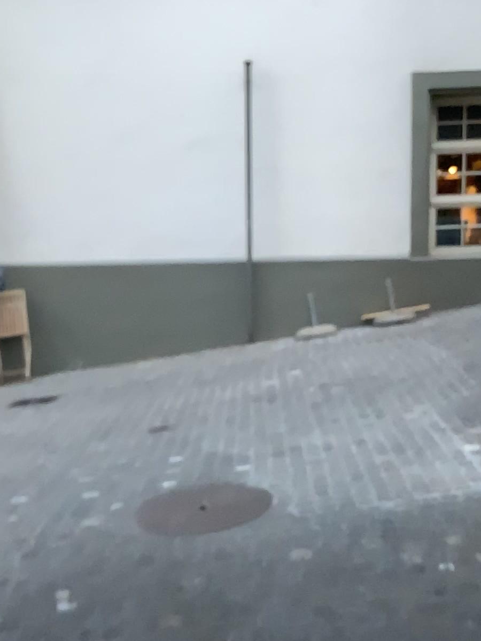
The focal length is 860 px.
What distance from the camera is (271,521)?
404 cm

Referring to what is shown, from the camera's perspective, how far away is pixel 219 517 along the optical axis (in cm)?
418

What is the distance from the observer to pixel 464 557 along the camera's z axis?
3.37 meters

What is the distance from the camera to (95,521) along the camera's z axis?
436 cm

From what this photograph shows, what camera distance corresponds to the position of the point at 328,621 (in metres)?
2.98
